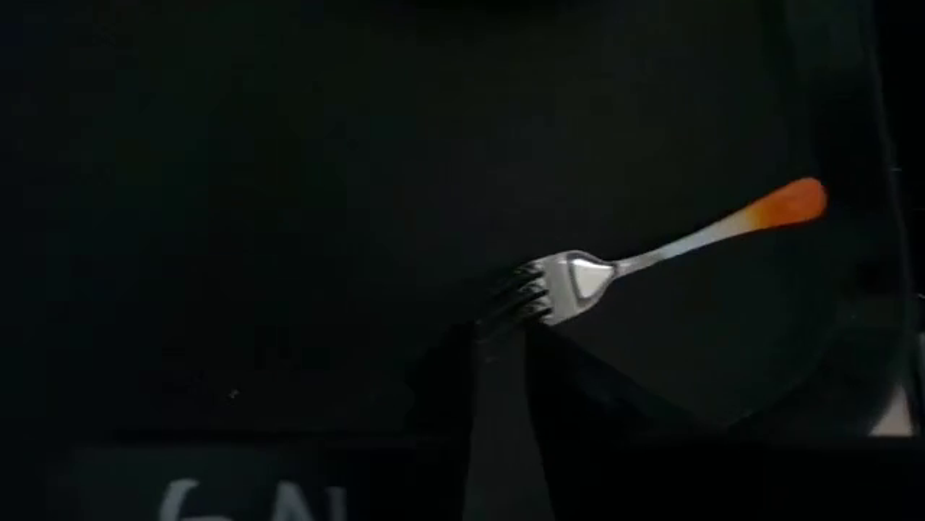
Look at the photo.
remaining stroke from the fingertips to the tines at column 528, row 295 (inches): 1.4
